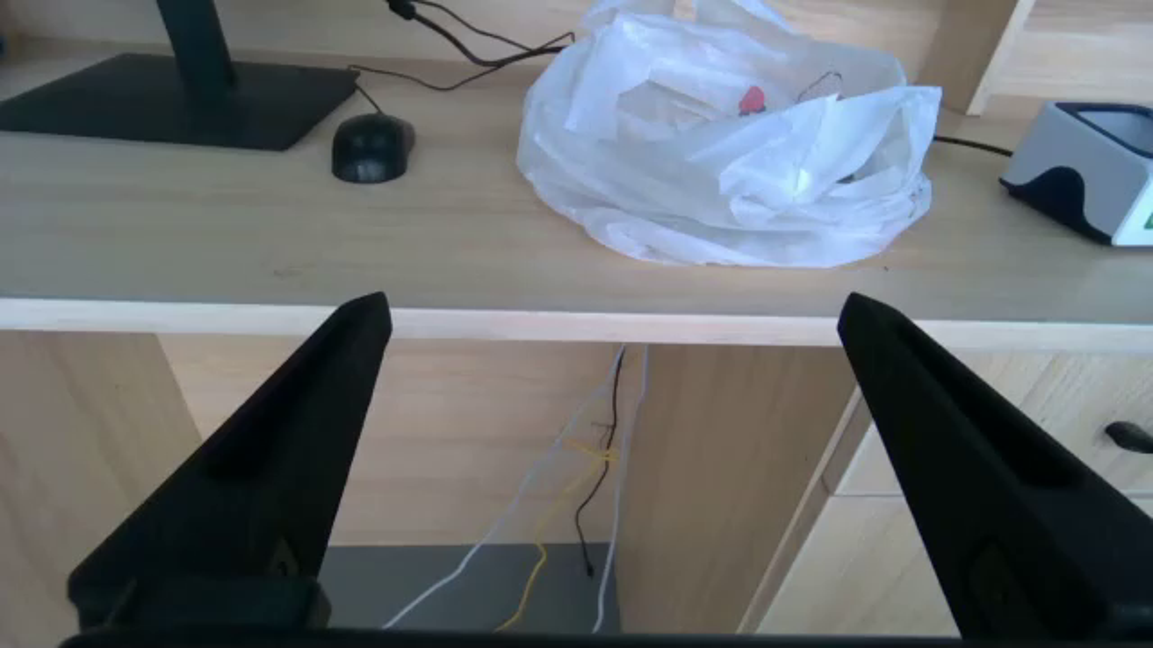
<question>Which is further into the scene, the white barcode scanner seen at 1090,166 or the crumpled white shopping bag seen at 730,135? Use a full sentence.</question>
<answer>Of the white barcode scanner seen at 1090,166 and the crumpled white shopping bag seen at 730,135, the one farther from the camera is the white barcode scanner.</answer>
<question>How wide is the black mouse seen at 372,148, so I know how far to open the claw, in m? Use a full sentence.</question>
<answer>A grasp on the black mouse seen at 372,148 requires a jaw opening of about 0.053 meters.</answer>
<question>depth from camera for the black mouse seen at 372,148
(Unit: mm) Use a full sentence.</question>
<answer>The distance between the lens and the black mouse seen at 372,148 is 409 millimeters.</answer>
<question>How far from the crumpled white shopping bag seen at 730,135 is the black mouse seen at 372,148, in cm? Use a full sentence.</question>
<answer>Measured in 3D, the distance from the black mouse seen at 372,148 to the crumpled white shopping bag seen at 730,135 is 24.3 centimeters.</answer>
